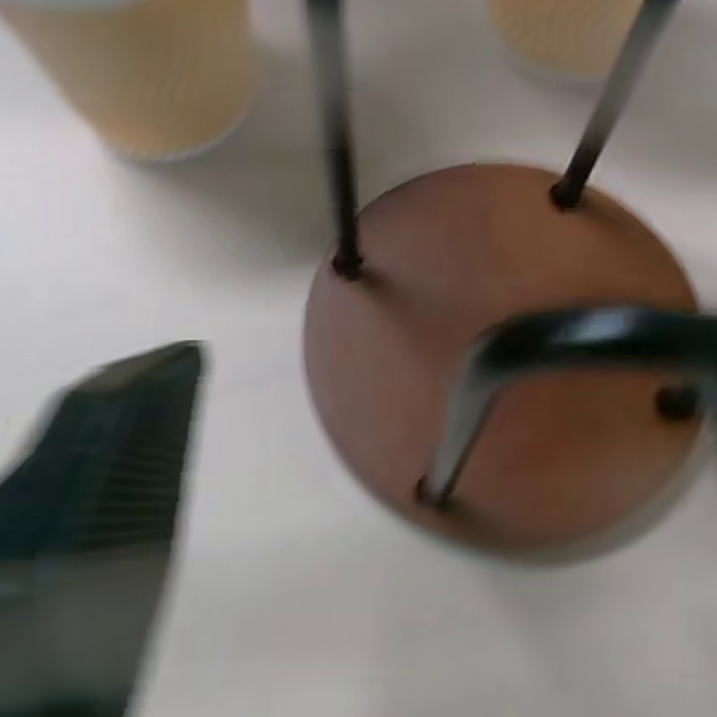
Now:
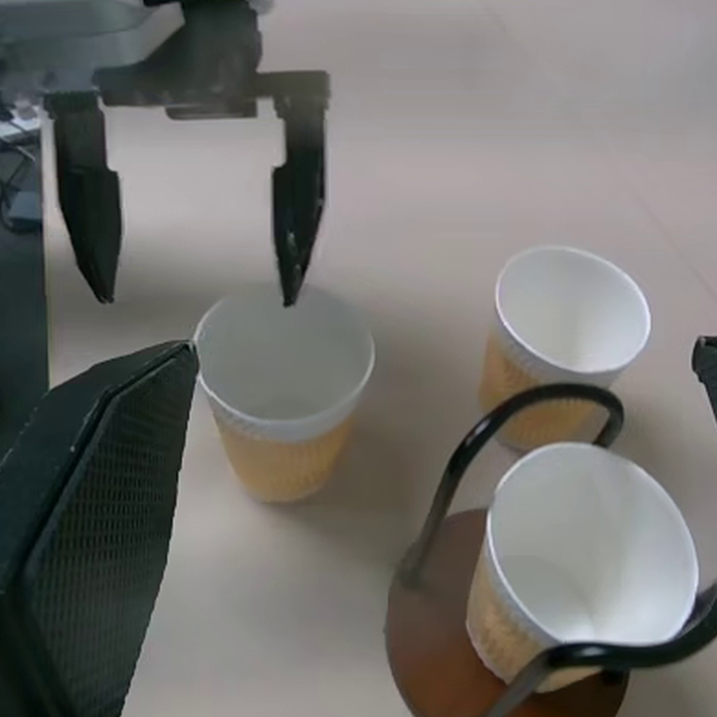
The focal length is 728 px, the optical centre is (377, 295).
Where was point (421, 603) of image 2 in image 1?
[359, 296]
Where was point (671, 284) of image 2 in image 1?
out of view
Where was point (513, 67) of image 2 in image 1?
out of view
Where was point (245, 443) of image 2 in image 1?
[19, 27]
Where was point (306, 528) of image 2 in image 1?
[191, 196]
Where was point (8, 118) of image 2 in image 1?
out of view
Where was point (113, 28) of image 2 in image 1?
out of view
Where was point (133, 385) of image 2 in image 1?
on the gripper
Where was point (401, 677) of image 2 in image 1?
[320, 399]
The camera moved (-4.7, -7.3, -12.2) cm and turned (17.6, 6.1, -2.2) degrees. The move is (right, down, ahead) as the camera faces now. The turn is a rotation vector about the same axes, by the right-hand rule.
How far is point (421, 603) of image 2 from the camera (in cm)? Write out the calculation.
Match in image 1: (359, 296)
Lens distortion: small
Without the rotation = (359, 296) rotated by (-17.6, -6.1, 2.2) degrees = (273, 526)
Shift in x = 273 − 421 = -148 px
Pixels from centre = 273 − 377 = -104 px
Depth = (focal length × move right − pixels from centre × move ahead) / shift = (728 × (-4.7) − (-104) × (-12.2)) / (-148) = (-3421.6 − 1268.8) / (-148) = -4690.4 / (-148) = 31.7 cm
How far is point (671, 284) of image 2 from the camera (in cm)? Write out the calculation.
Match in image 1: out of view, so can't triangulate
Estimated depth ≈ 46.7 cm
